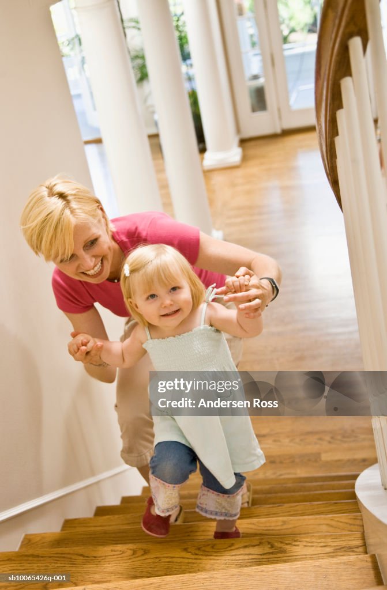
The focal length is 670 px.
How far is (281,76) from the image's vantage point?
344 inches

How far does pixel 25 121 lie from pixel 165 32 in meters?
2.82

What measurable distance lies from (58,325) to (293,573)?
4.64 ft

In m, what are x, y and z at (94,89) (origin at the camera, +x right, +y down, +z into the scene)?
(-0.61, -1.27, 4.18)

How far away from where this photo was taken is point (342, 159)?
1.60 meters

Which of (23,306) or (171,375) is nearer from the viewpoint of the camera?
(171,375)

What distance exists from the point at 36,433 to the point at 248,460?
0.85 metres

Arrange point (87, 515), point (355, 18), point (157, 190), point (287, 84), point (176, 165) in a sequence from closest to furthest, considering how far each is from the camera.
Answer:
1. point (355, 18)
2. point (87, 515)
3. point (157, 190)
4. point (176, 165)
5. point (287, 84)

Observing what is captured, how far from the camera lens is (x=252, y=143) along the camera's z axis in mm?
8969

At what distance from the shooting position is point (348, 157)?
1481 millimetres

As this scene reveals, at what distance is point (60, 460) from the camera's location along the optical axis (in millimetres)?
2670

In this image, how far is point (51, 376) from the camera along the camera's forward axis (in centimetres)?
262

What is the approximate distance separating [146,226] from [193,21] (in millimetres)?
5665

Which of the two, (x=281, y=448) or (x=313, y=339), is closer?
(x=281, y=448)

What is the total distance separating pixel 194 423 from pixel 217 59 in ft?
21.8

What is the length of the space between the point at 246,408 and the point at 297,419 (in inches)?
76.8

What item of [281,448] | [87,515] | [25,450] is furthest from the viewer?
[281,448]

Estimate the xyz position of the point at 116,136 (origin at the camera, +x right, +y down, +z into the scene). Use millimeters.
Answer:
(-487, -1005, 4277)

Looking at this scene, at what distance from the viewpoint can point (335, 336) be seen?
4.49 metres

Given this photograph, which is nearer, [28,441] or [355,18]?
[355,18]

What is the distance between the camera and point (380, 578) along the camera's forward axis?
1.63m

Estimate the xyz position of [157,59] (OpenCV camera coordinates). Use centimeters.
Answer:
(-27, -175, 500)

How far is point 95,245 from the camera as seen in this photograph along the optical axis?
2.06 m
